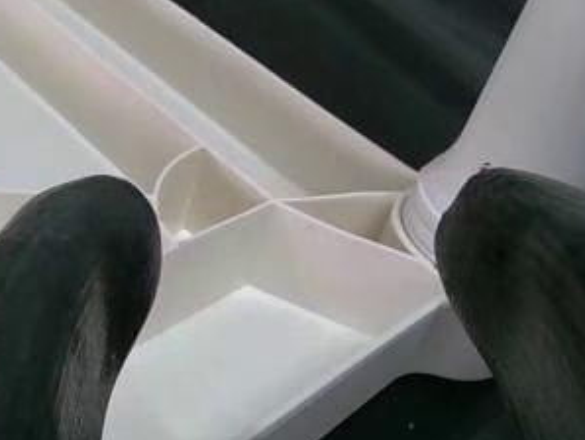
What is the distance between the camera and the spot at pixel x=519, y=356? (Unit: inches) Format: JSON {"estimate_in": 3.3}
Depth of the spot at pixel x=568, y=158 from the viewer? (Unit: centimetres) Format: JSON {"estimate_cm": 21.1}
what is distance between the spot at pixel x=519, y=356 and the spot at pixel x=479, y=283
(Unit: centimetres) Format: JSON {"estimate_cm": 1.1}
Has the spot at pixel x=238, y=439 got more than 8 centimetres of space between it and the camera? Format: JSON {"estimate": true}
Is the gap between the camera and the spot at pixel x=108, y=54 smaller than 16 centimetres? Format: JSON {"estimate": false}
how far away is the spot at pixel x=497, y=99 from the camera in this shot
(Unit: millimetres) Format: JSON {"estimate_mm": 215}
